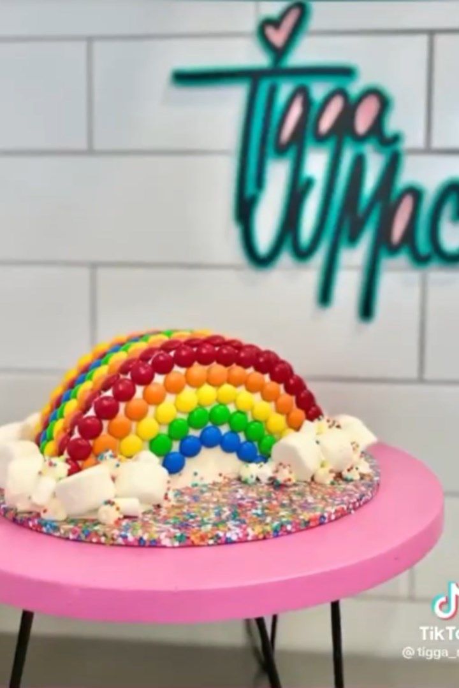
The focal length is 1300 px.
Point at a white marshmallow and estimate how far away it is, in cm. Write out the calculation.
Pixel: (85, 490)
Edges: (61, 501), (111, 478)
Span in the image = √((111 - 61)² + (501 - 478)²) = 55 px
Actual span ≈ 3.4 cm
Depth = focal length · actual span / span in the image = 1300 · 3.4 / 55 = 80.4 cm
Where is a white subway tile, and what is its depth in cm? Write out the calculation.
Pixel: (224, 104)
Edges: (94, 99), (424, 71)
Span in the image = √((424 - 94)² + (99 - 71)²) = 331 px
Actual span ≈ 26.5 cm
Depth = focal length · actual span / span in the image = 1300 · 26.5 / 331 = 104.1 cm
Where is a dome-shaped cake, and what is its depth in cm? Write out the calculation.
Pixel: (174, 401)
Edges: (42, 413), (308, 390)
Span in the image = √((308 - 42)² + (413 - 390)²) = 267 px
Actual span ≈ 18.2 cm
Depth = focal length · actual span / span in the image = 1300 · 18.2 / 267 = 88.6 cm
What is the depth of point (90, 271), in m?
1.061
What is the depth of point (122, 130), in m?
1.045
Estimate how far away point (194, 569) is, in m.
0.770
